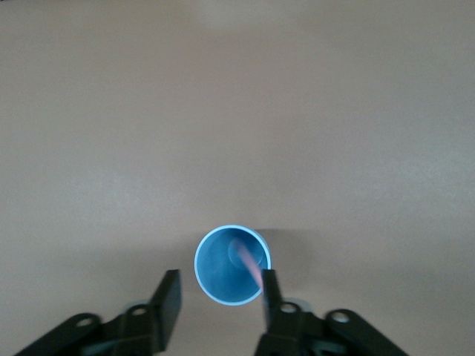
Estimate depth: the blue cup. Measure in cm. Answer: 34.1 cm.
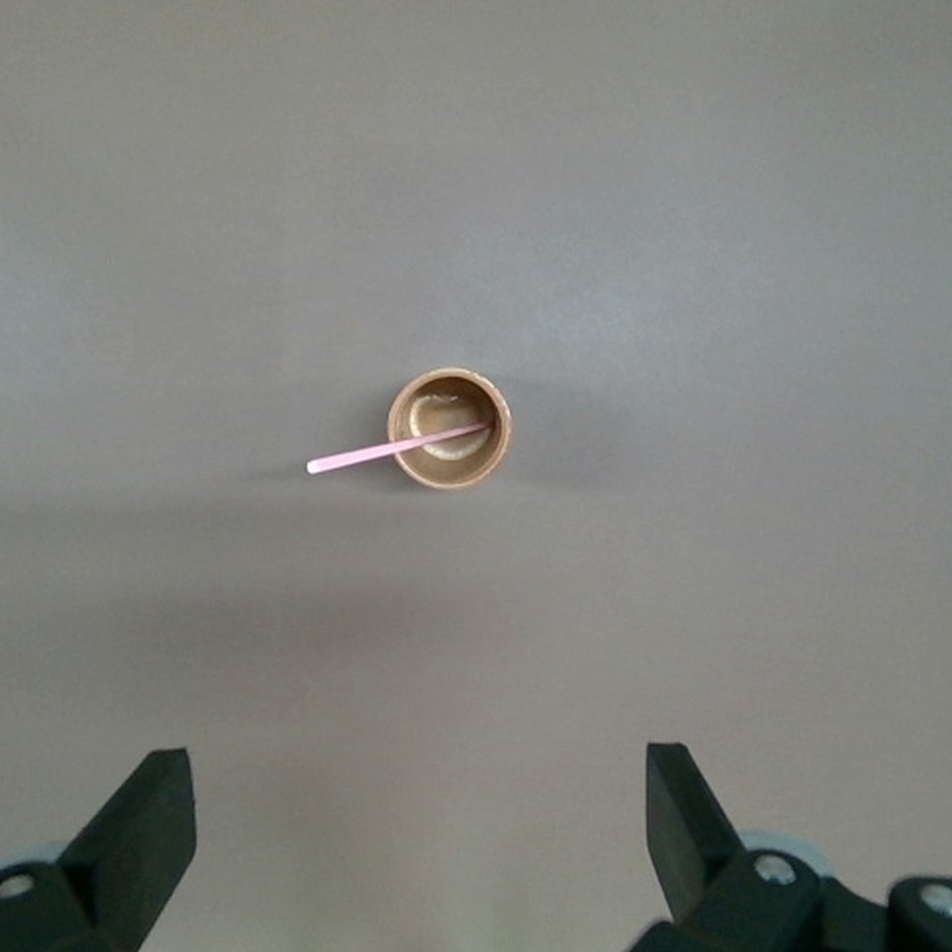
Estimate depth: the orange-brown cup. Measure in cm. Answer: 58.7 cm.
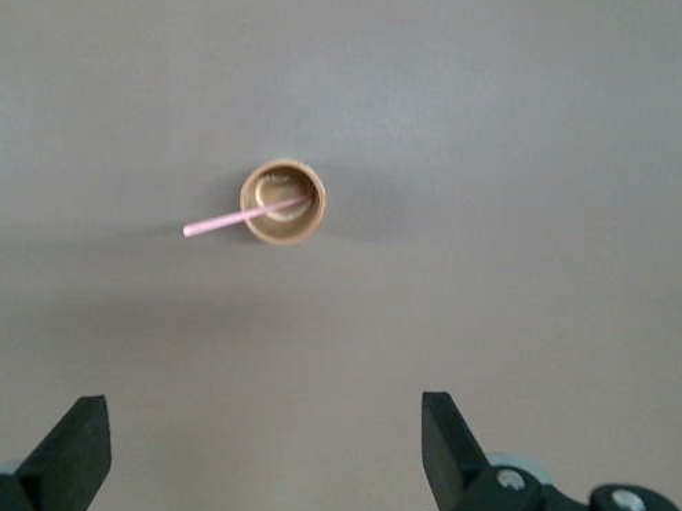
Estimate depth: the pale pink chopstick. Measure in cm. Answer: 57.8 cm.
